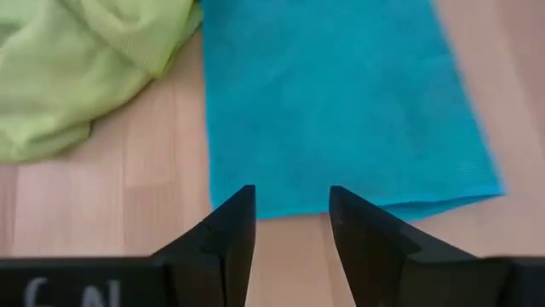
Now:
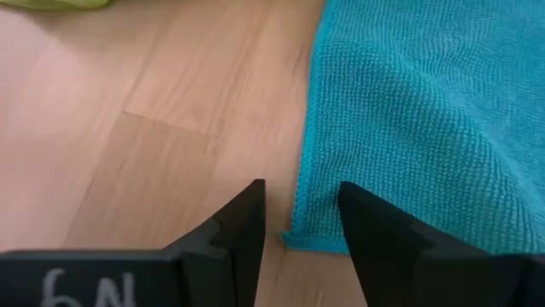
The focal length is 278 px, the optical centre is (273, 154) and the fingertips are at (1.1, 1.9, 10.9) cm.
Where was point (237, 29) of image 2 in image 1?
[163, 117]
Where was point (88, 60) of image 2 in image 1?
[93, 168]
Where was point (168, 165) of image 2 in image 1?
[158, 208]
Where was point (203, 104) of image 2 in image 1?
[163, 166]
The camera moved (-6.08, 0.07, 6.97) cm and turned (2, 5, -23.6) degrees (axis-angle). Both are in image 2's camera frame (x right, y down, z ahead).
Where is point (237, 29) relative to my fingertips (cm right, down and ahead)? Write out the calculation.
In image 1: (163, 117)
Lens distortion: small
Corrected for the turn = (163, 117) rotated by (-2, -5, 23.6) degrees = (159, 78)
Disparity in x = 159 - 237 = -78 px
Pixels from centre = 159 - 273 = -114 px
Depth = (focal length * move right - pixels from centre * move ahead) / disparity = (278 * (-6.08) - (-114) * 6.97) / (-78) = (-1690.24 - (-794.58)) / (-78) = -895.66 / (-78) = 11.5 cm
Right of the camera = (x - centre x) * depth / focal length = (237 - 273) * 11.5 / 278 = -1.5 cm
Down from the camera = (y - centre y) * depth / focal length = (29 - 154) * 11.5 / 278 = -5.2 cm
Offset = (right, down, depth) - fingertips = (-1.5, -5.2, 11.5) - (1.1, 1.9, 10.9) = (-2.6, -7.1, 0.6) cm
Between the fingers? no
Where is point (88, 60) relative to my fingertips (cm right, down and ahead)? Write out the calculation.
In image 1: (93, 168)
Lens distortion: small
Corrected for the turn = (93, 168) rotated by (-2, -5, 23.6) degrees = (66, 96)
Disparity in y = 96 - 60 = 36 px
Pixels from centre = 96 - 154 = -58 px
Depth = (focal length * move down - pixels from centre * move ahead) / disparity = (278 * 0.07 - (-58) * 6.97) / 36 = (19.46 - (-404.26)) / 36 = 423.72 / 36 = 11.8 cm
Right of the camera = (x - centre x) * depth / focal length = (88 - 273) * 11.8 / 278 = -7.9 cm
Down from the camera = (y - centre y) * depth / focal length = (60 - 154) * 11.8 / 278 = -4.0 cm
Offset = (right, down, depth) - fingertips = (-7.9, -4.0, 11.8) - (1.1, 1.9, 10.9) = (-9.0, -5.9, 0.9) cm
Between the fingers? no
